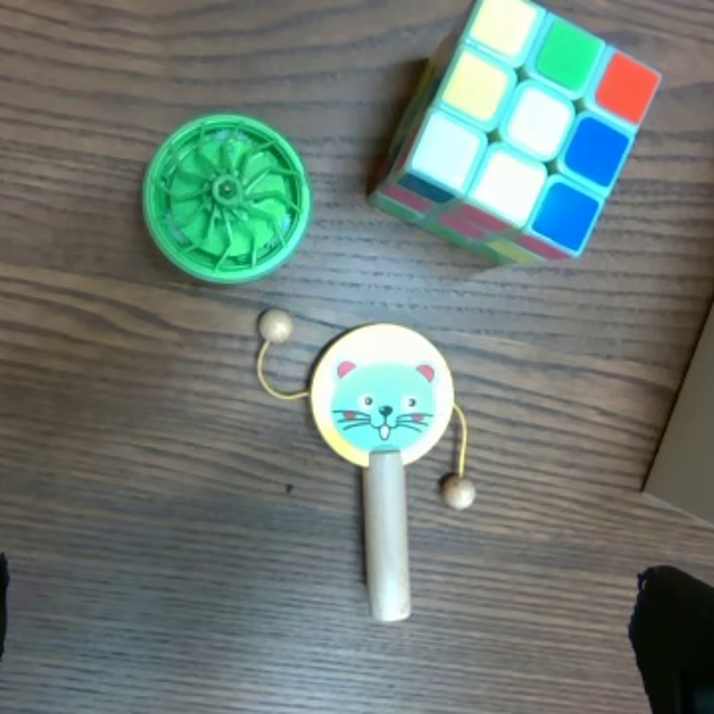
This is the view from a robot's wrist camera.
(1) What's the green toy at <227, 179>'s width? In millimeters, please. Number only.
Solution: 51
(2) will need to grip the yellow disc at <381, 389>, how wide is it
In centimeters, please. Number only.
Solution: 4.9
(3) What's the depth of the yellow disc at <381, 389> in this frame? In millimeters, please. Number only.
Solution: 223
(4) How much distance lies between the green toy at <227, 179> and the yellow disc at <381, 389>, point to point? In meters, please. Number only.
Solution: 0.086
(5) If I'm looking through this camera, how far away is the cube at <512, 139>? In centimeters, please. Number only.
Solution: 17.3
